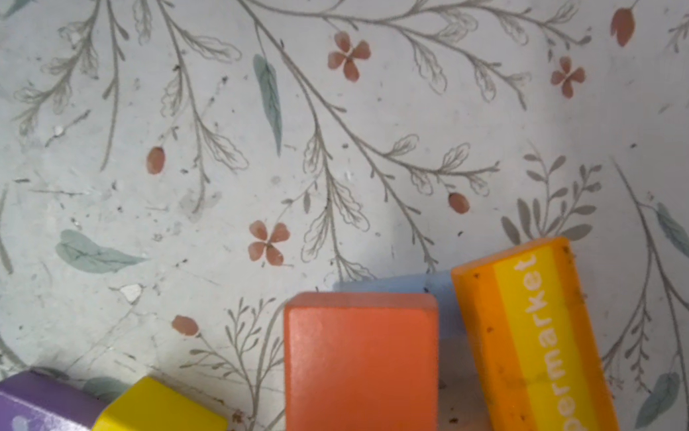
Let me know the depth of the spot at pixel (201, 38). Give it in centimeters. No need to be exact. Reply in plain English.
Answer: The spot at pixel (201, 38) is at a depth of 15 cm.
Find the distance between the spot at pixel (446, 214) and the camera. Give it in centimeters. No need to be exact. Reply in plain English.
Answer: Looking through the camera, the spot at pixel (446, 214) is about 15 cm away.
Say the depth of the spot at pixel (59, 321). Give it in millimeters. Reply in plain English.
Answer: The camera is separated from the spot at pixel (59, 321) by 140 mm.
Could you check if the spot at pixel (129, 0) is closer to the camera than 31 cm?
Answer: yes
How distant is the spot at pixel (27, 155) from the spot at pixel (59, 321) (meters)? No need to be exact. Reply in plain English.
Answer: The spot at pixel (59, 321) and the spot at pixel (27, 155) sit about 0.05 m from each other.
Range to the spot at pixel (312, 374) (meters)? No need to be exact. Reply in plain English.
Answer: In this image, the depth of the spot at pixel (312, 374) is roughly 0.08 m.
